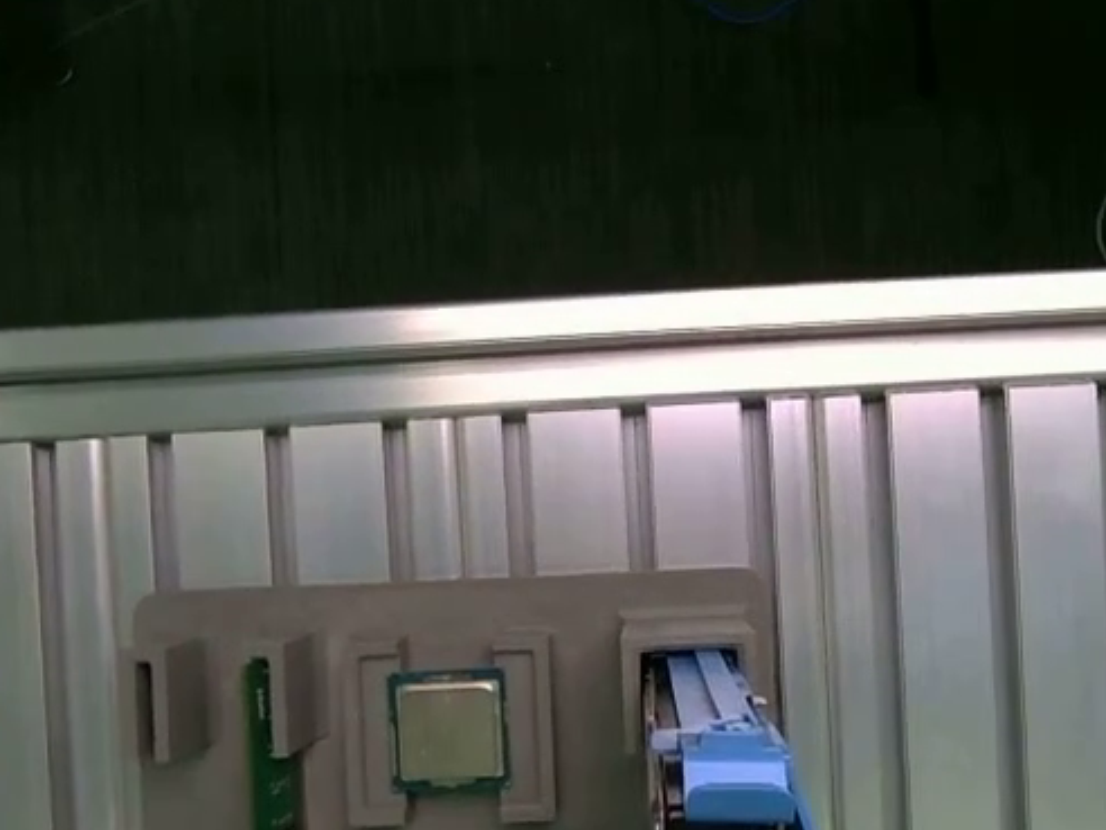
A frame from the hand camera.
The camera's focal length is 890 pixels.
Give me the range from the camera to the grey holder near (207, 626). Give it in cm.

About 28 cm.

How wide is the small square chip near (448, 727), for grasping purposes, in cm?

Roughly 4 cm.

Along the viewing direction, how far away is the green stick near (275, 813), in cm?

Estimated at 27 cm.

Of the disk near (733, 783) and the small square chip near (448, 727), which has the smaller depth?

The disk is nearer.

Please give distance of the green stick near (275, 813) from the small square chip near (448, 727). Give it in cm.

About 6 cm apart.

